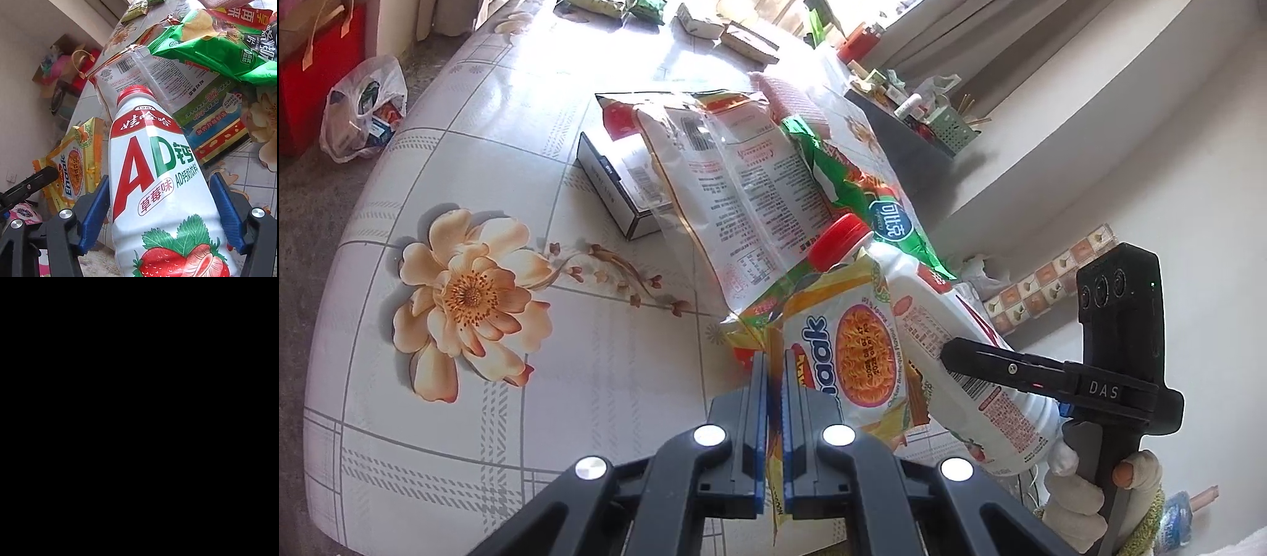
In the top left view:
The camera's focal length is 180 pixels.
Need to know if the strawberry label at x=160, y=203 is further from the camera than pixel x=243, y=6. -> no
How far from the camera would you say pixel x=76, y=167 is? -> about 0.168 m
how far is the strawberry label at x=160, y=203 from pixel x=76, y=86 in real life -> about 1.264 m
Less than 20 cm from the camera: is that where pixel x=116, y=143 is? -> yes
